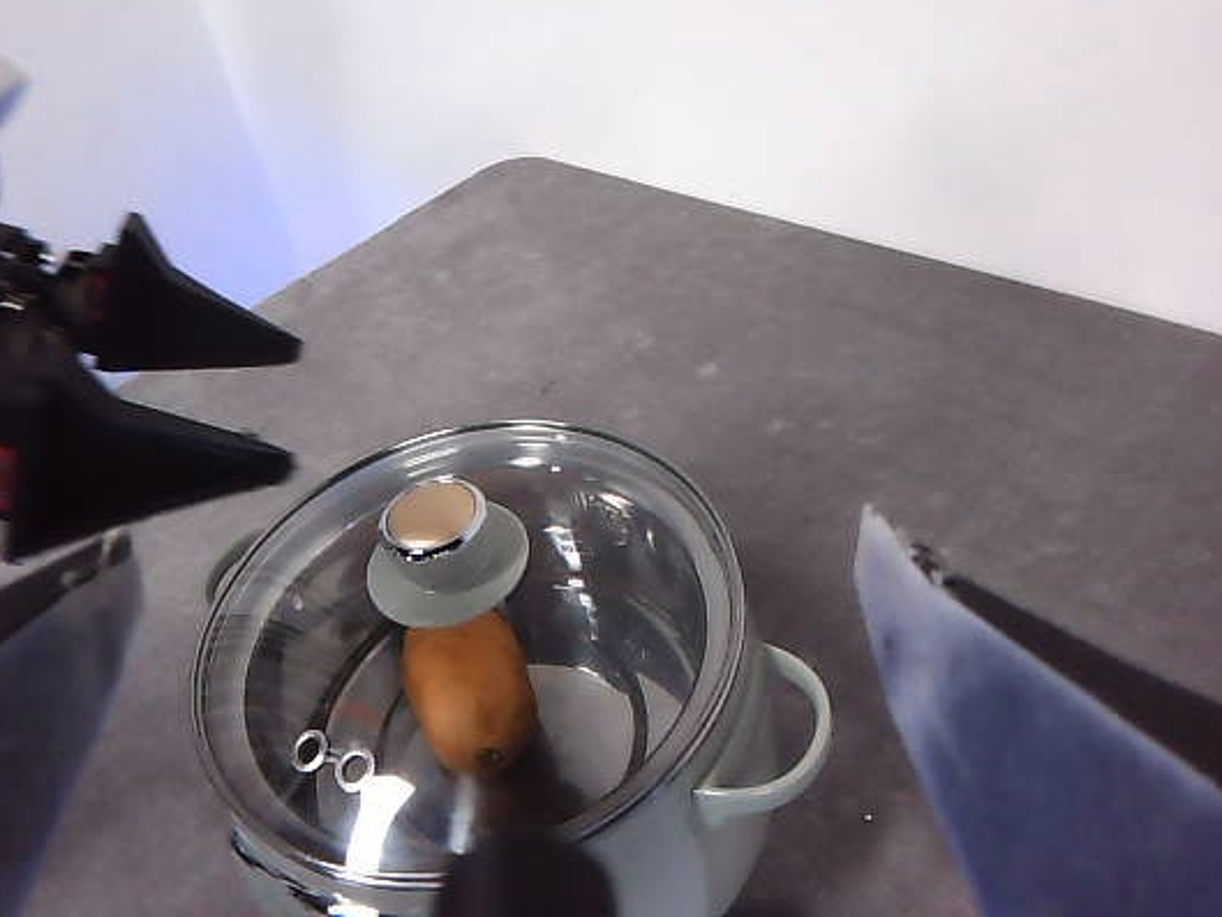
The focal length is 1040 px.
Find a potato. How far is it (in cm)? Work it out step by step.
Location: (465, 691)
Edges: (414, 712), (529, 686)
Size in pixels = √((529 - 414)² + (712 - 686)²) = 118 px
True size ≈ 5.2 cm
Distance = focal length × true size / size in pixels = 1040 × 5.2 / 118 = 45.8 cm
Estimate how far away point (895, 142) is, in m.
0.789
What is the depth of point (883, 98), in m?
0.776
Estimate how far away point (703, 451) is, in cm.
69.4
